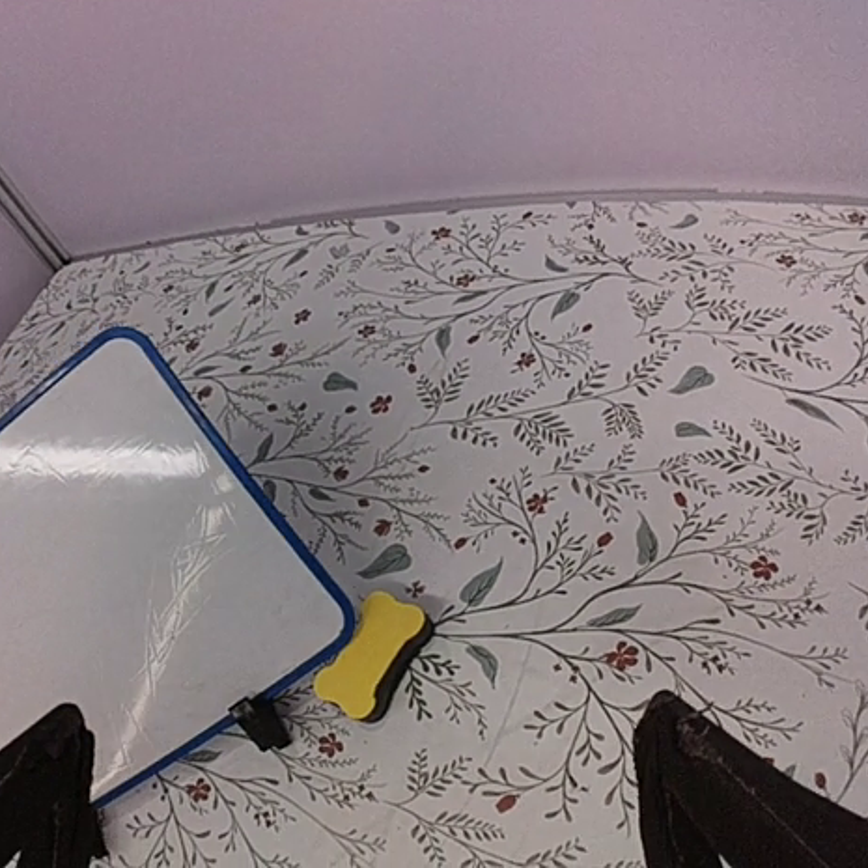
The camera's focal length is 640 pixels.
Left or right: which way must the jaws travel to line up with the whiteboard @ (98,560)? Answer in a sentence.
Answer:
That's left.
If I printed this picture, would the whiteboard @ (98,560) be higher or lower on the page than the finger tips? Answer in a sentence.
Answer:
In the picture, the whiteboard @ (98,560) appears higher than the finger tips.
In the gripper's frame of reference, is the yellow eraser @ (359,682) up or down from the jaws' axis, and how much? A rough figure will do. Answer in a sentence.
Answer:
It's 7 inches down.
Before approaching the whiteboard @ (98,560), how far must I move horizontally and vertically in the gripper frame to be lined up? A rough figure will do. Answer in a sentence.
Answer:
The gripper should go 5 inches left and 5 inches down.
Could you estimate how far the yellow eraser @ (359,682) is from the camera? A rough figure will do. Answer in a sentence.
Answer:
It's roughly 12 inches from the lens.
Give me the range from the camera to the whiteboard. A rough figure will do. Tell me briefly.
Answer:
Roughly 12 inches from the viewpoint.
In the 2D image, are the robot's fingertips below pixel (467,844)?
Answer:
No.
